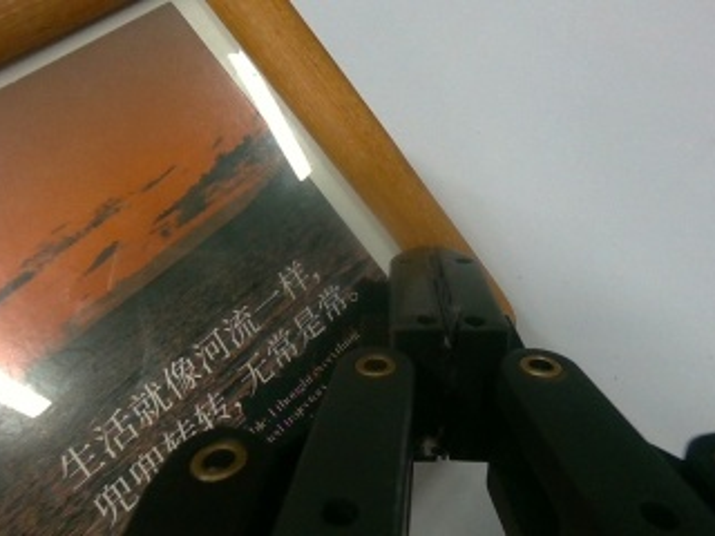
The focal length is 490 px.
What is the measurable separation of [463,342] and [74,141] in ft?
0.342

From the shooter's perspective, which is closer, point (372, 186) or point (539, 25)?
point (372, 186)

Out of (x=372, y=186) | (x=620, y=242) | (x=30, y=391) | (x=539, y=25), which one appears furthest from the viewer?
(x=539, y=25)

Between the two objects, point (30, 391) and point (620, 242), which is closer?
point (30, 391)

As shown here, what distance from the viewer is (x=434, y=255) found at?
0.099m

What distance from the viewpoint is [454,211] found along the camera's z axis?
15.6 centimetres

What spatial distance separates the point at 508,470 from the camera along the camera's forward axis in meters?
0.070

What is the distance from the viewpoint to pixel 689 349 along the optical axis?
127 millimetres

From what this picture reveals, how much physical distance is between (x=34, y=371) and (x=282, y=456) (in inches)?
2.80

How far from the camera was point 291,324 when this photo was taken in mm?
117

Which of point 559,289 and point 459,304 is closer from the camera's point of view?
point 459,304

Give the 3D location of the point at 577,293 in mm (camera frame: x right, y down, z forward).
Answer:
(64, 8, 138)

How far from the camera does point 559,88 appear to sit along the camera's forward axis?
0.183 metres

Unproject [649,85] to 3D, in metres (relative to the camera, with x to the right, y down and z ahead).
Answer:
(0.113, -0.071, 0.181)

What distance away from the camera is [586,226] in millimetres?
150

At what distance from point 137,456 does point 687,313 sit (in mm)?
143

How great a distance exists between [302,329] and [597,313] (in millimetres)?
83

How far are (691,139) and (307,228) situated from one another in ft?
0.464

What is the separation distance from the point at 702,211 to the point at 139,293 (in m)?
0.167

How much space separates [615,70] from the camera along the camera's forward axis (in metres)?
0.187

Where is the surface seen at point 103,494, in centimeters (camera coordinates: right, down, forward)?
(-4.8, 4.4, 9.5)

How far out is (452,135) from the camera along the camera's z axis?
174 mm

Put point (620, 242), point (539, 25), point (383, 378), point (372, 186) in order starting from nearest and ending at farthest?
point (383, 378), point (372, 186), point (620, 242), point (539, 25)
